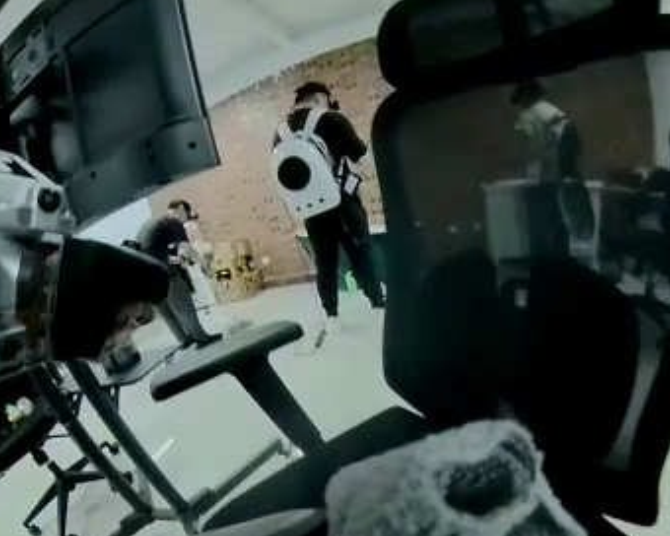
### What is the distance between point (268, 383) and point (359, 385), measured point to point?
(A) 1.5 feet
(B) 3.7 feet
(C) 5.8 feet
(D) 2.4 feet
(B) 3.7 feet

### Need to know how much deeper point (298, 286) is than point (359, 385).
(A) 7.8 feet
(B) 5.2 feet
(A) 7.8 feet

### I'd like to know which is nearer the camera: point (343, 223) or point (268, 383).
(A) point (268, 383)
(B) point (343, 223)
(A) point (268, 383)

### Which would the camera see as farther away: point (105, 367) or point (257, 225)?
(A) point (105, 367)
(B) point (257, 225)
(B) point (257, 225)

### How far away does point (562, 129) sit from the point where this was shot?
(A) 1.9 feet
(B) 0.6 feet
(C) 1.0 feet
(C) 1.0 feet

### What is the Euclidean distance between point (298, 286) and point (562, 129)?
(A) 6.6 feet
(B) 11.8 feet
(B) 11.8 feet

